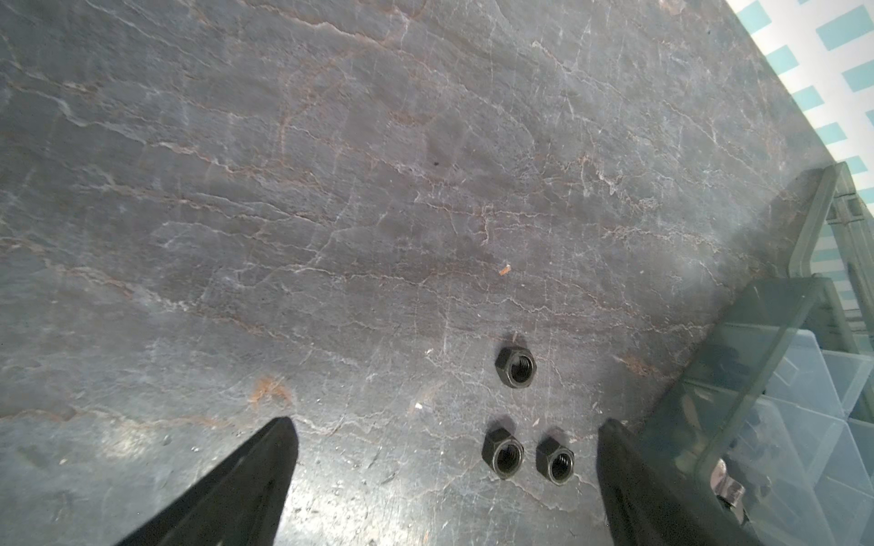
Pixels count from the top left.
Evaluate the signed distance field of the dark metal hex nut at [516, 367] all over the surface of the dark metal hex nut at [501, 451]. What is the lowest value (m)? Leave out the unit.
0.025

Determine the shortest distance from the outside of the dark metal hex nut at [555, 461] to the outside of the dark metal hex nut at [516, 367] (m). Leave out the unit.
0.043

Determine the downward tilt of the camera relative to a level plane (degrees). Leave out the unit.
70

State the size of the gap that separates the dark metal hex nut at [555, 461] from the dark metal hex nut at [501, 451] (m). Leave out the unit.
0.019

